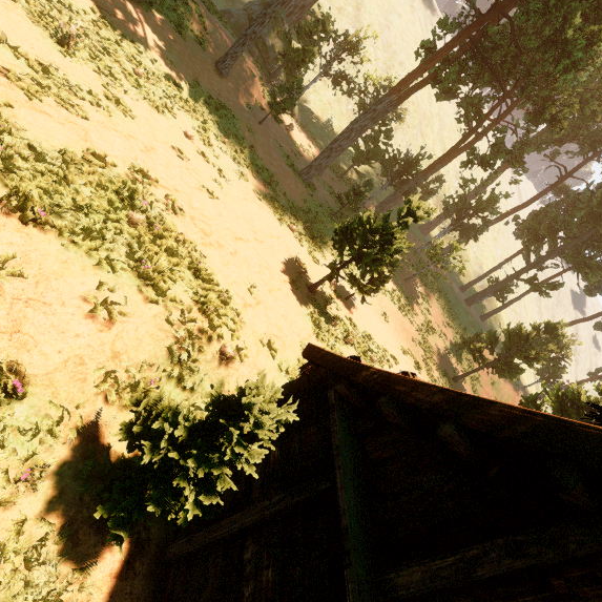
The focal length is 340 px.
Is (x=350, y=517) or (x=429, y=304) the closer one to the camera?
(x=350, y=517)

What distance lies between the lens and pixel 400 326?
2412 cm

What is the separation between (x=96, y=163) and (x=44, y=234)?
3.20 m

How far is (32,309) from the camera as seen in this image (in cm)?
518

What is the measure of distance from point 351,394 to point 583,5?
23709mm

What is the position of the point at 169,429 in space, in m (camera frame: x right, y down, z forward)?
(-1.65, 1.62, 4.21)

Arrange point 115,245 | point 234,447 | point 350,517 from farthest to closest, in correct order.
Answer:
point 115,245 → point 234,447 → point 350,517

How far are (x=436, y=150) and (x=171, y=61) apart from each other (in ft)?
171

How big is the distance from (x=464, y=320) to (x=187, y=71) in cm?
3349

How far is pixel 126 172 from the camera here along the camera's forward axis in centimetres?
895

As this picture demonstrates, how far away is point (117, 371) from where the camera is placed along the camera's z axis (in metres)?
5.99

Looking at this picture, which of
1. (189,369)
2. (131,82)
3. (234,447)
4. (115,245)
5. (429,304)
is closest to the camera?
(234,447)

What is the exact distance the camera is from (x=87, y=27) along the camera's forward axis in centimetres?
1219

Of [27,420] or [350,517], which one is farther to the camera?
[27,420]

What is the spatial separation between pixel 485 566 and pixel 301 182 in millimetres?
23524

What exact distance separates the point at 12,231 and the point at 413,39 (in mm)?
75465

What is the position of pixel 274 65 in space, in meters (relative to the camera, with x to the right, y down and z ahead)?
(-2.20, -19.76, 28.75)

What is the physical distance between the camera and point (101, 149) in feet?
28.7

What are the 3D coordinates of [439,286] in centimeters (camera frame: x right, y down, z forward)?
(1482, -151, 3587)

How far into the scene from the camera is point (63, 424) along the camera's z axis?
508 cm

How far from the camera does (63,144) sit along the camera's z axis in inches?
306

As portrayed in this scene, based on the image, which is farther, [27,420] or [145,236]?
[145,236]

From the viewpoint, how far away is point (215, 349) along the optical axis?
800cm
